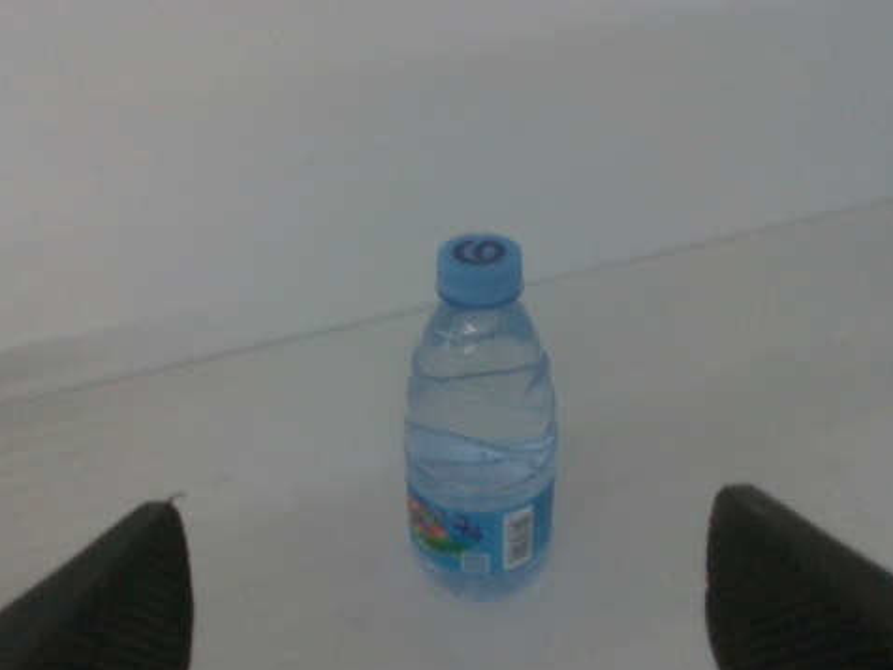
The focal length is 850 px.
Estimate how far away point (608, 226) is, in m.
0.59
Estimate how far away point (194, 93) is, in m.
0.45
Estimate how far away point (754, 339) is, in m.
0.53
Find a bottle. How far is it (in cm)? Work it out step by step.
Position in the image: (480, 445)
Endpoints: (407, 416), (553, 416)
Apparent size = 553 − 407 = 146 px
Real size ≈ 5.8 cm
Distance = focal length × real size / apparent size = 850 × 5.8 / 146 = 33.8 cm
